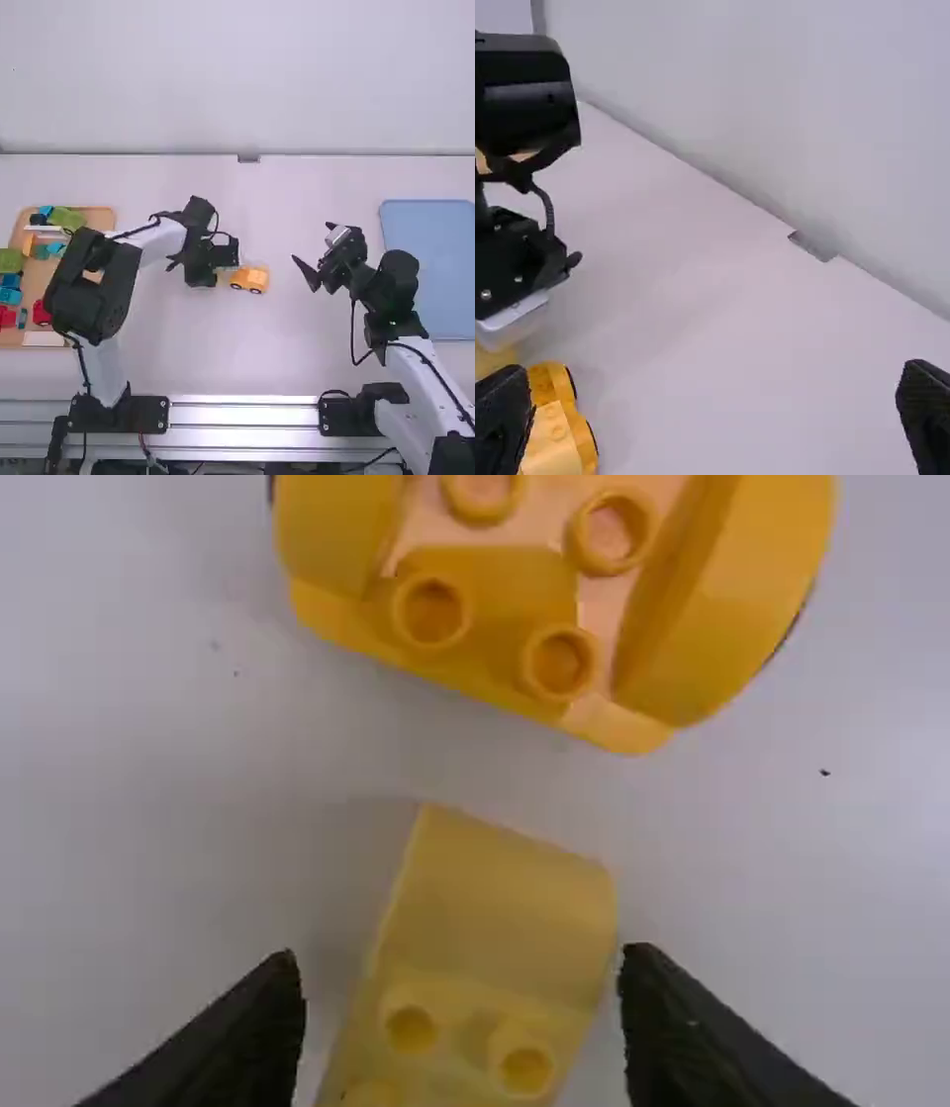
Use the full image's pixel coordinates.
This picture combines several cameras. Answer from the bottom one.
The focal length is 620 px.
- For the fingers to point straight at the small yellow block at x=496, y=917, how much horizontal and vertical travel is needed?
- Right: 5 millimeters, up: 15 millimeters
